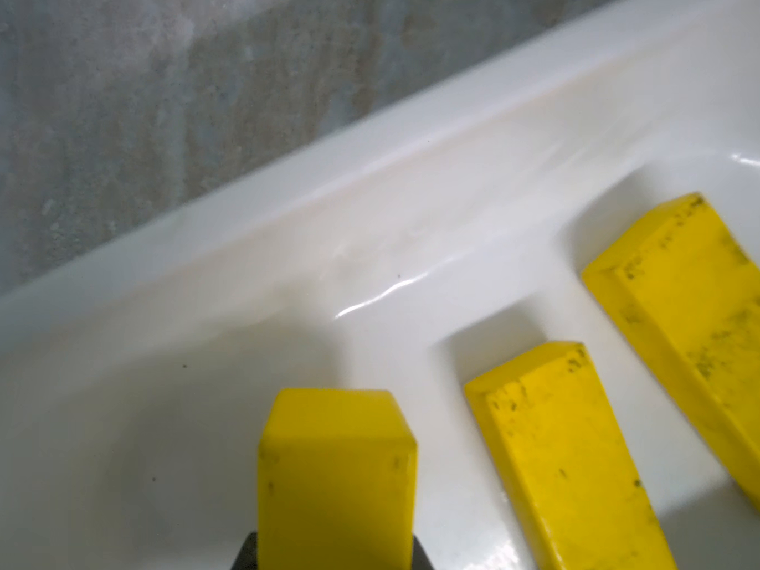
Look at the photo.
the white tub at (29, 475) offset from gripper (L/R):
Left: 8.6 centimeters
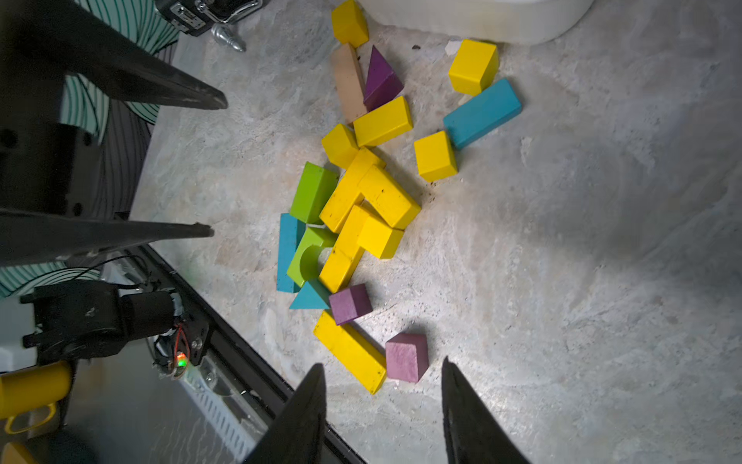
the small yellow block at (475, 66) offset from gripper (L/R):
Right: 8.3 centimeters
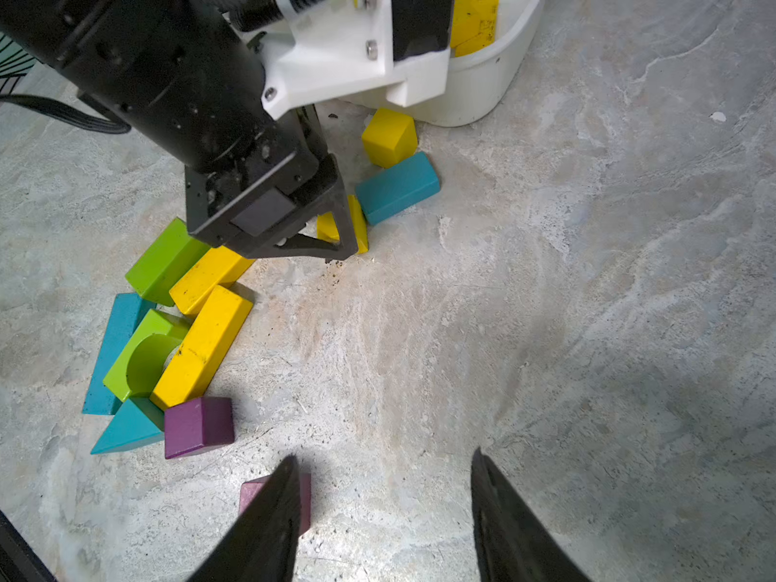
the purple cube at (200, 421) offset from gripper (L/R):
Left: 11.4 centimeters
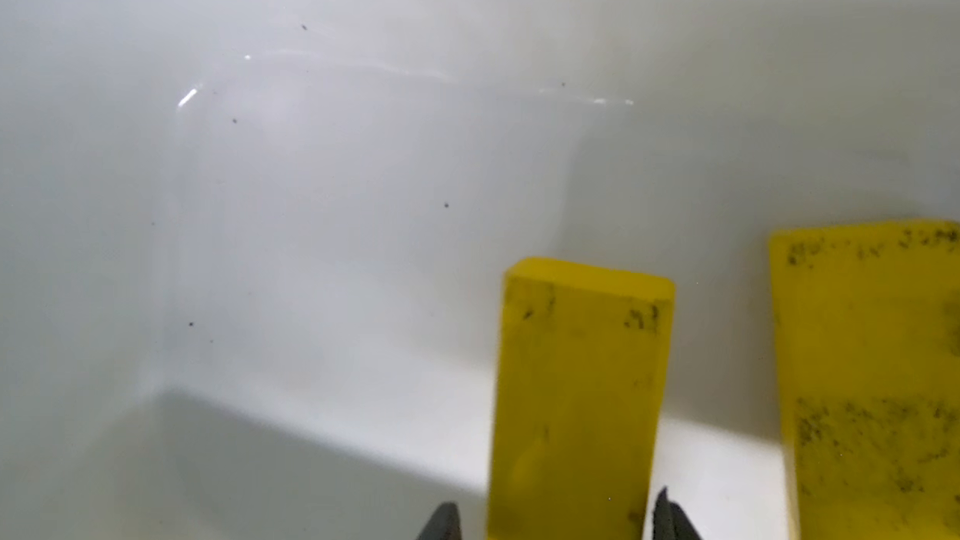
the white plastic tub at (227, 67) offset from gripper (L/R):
Left: 8.2 centimeters
